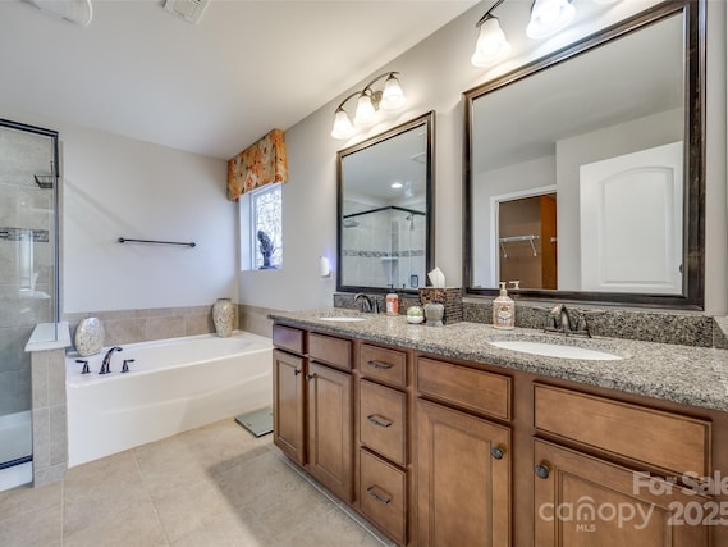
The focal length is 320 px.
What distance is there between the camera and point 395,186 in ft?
6.72

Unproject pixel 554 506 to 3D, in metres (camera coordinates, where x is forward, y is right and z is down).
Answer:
(0.85, 0.49, 0.61)

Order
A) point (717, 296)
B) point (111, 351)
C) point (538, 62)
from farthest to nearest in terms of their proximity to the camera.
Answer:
point (111, 351), point (538, 62), point (717, 296)

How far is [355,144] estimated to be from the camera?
7.51 feet

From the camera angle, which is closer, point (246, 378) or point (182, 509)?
point (182, 509)

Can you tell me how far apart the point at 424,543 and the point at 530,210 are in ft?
4.57

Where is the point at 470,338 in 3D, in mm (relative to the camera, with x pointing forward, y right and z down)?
(1205, 390, 241)

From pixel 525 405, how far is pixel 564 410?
100 millimetres

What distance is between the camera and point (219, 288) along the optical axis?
364 cm

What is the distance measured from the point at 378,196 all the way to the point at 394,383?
130 centimetres

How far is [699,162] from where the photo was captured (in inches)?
42.0

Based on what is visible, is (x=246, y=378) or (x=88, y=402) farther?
(x=246, y=378)

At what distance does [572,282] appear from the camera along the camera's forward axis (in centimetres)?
133

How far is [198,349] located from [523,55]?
11.3 ft

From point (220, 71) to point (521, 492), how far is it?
263cm

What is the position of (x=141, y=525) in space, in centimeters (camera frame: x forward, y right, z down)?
(145, -103, 116)

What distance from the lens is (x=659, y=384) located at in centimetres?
69

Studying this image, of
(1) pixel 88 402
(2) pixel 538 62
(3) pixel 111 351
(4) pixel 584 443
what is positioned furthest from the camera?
(3) pixel 111 351

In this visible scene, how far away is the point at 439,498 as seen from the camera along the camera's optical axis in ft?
3.67

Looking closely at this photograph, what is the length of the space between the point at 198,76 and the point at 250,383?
2.32 metres

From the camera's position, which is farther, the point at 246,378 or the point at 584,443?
the point at 246,378

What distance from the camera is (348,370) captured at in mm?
1456

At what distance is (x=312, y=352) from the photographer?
1657 millimetres
